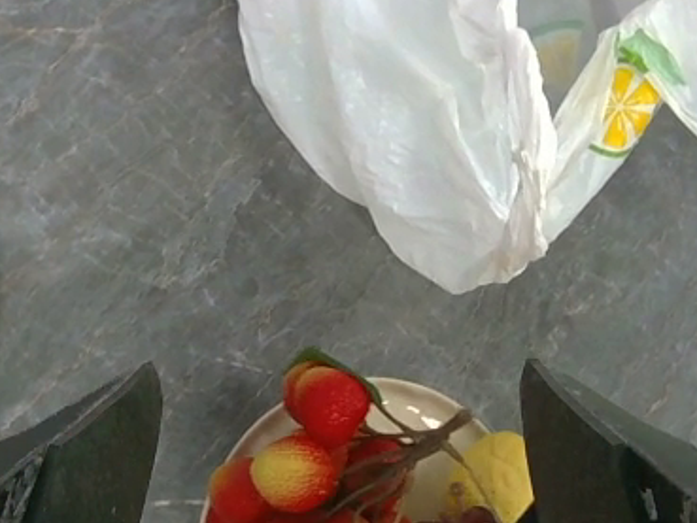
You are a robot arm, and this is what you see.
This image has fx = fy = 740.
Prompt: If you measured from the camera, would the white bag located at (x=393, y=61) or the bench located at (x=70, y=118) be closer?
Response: I'd say the white bag.

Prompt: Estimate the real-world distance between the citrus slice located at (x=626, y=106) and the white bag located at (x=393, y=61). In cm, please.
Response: Around 17.2 cm, point to point.

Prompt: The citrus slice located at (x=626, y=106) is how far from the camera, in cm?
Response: Roughly 46.7 cm from the viewpoint.

